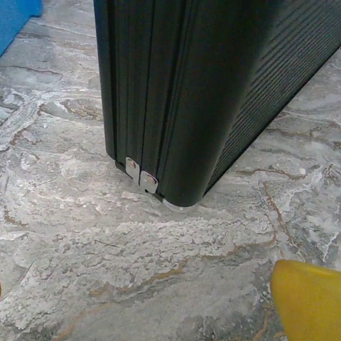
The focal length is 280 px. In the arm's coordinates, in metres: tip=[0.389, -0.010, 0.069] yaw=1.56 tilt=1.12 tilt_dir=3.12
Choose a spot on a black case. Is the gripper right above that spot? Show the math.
Black case: pixel (217, 91)
Spot straight below the gripper: (133, 310)
Offset right in the picture ≈ 0.026 m
Offset up in the picture ≈ 0.042 m
Picture right, in the arm's axes = (cos(yaw), sin(yaw)) = (cos(1.56), sin(1.56)) = (0.011, 1.000)
Picture up, in the arm's axes = (-sin(yaw), cos(yaw)) = (-1.000, 0.011)
Move = offset right · picture right + offset up · picture up = 0.026 · (0.011, 1.000) + 0.042 · (-1.000, 0.011) = (-0.042, 0.026) m
Goal = tip + move = (0.389, -0.010) + (-0.042, 0.026) = (0.347, 0.016) m
Length of the move = √((-0.042)² + 0.026²) = 0.049 m
Lined up (within 0.02 m)? 0.049 ≥ 0.02, so no
